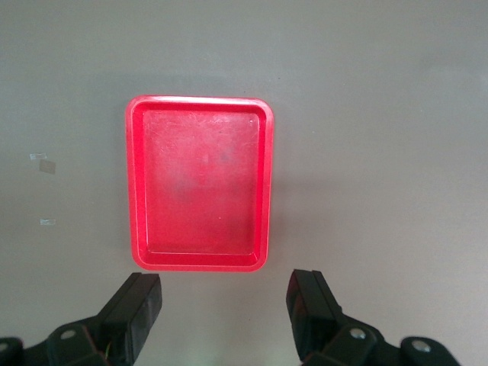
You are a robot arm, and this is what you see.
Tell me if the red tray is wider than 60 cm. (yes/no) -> No
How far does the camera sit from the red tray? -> 56.6 cm
